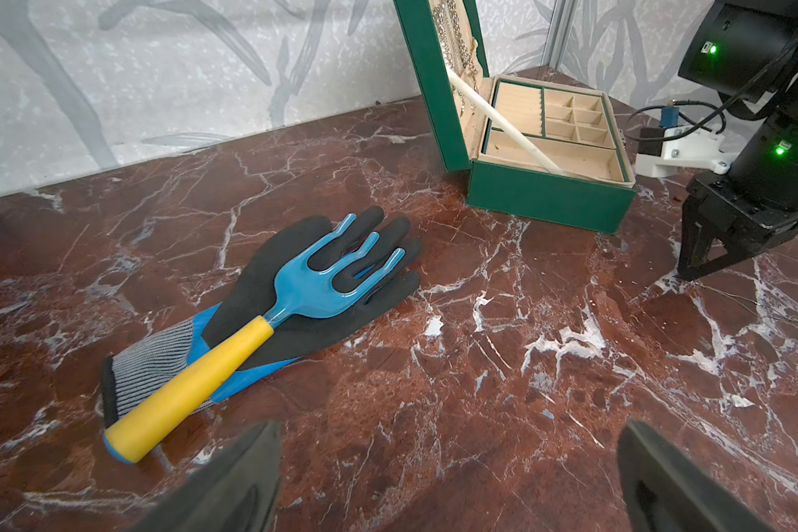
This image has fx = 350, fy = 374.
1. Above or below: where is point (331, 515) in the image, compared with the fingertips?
below
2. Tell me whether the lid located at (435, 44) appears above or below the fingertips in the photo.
above
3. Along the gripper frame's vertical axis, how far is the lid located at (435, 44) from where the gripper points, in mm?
up by 94 millimeters
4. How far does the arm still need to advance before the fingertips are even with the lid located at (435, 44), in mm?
282 millimeters
